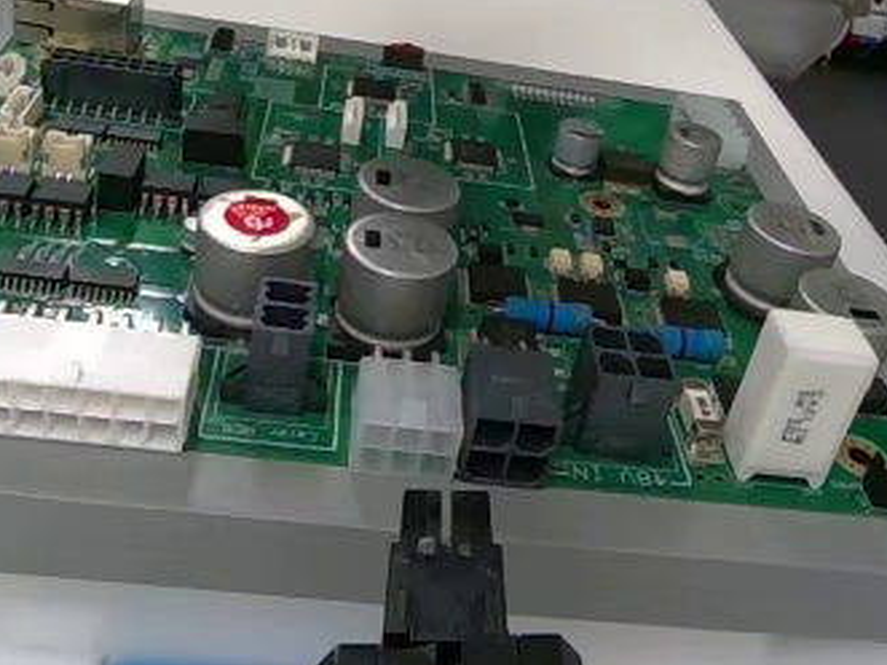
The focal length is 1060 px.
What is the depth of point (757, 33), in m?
1.824
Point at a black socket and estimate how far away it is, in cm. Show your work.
Pixel: (510, 406)
Endpoints: (508, 484), (514, 348)
Size in pixels = √((514 − 508)² + (484 − 348)²) = 136 px
True size ≈ 1.9 cm
Distance from the camera = focal length × true size ÷ size in pixels = 1060 × 1.9 ÷ 136 = 14.8 cm
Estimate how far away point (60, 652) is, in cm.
16.2
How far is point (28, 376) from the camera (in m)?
0.133
